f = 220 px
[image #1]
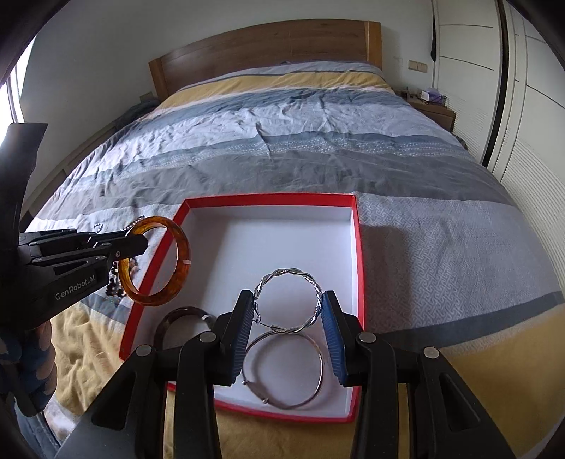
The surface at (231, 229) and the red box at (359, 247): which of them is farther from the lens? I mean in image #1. surface at (231, 229)
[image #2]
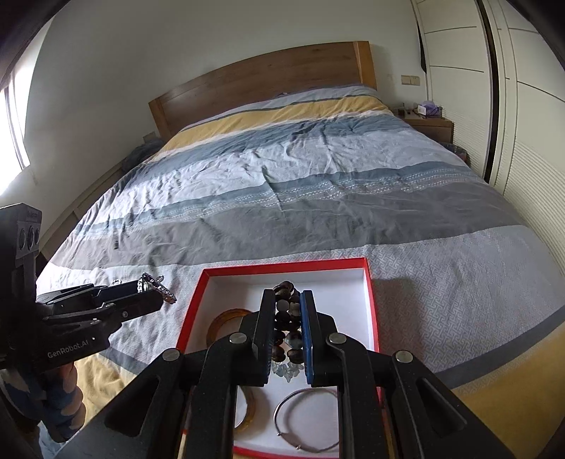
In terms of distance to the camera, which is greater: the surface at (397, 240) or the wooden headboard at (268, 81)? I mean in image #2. wooden headboard at (268, 81)
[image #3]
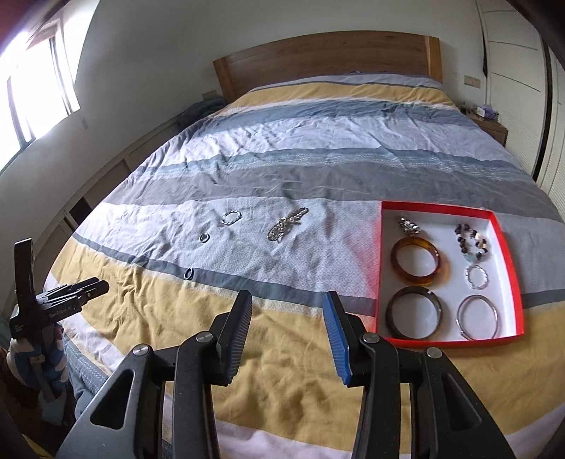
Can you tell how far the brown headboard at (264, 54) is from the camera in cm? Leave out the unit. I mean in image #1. 113.7
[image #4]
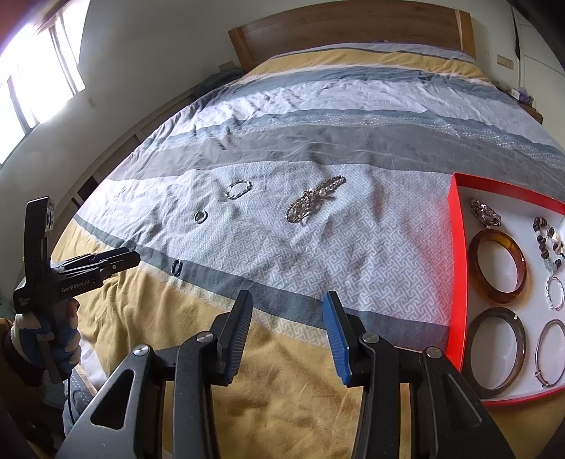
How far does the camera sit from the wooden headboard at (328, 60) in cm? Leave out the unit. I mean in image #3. 119.7
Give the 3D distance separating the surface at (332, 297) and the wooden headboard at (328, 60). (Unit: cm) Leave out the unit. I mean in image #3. 177.9
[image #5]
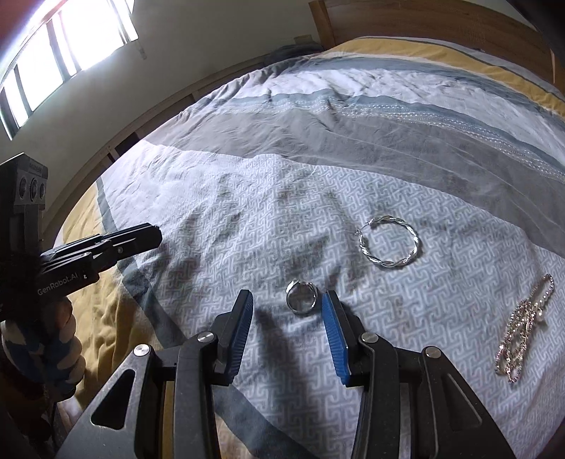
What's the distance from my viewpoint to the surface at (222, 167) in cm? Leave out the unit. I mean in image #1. 38.4
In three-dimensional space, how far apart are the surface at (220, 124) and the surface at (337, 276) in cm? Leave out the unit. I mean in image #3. 117.6
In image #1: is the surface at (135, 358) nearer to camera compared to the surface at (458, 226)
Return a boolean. True
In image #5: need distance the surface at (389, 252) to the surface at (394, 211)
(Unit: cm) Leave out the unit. 3.4
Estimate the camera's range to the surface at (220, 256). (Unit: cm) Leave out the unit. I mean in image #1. 23.7
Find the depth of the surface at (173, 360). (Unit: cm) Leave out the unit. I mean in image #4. 6.6
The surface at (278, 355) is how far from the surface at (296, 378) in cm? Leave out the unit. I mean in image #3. 3.4
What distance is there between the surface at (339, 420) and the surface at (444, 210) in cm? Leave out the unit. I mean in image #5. 14.4
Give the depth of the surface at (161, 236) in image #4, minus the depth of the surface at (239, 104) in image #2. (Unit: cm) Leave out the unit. -111.5
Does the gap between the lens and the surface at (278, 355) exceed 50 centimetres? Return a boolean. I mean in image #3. False
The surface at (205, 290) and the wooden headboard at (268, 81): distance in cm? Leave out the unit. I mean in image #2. 160.1
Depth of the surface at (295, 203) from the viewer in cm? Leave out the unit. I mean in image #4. 25.1
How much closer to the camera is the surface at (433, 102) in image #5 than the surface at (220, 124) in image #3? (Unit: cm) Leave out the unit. 83.3
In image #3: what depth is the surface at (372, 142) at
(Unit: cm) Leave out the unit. 54.1
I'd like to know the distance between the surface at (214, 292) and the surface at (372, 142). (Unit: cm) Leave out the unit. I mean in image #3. 55.1
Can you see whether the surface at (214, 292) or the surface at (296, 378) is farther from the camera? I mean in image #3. surface at (214, 292)
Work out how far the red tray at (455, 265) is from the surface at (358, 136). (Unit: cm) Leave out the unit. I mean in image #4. 26.0
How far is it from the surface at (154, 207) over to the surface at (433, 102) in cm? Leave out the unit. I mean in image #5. 47.4
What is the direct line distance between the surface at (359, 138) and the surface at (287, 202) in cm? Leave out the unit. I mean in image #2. 44.2
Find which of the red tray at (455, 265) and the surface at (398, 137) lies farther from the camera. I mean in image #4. surface at (398, 137)
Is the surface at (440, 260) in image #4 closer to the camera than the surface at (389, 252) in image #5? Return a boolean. False
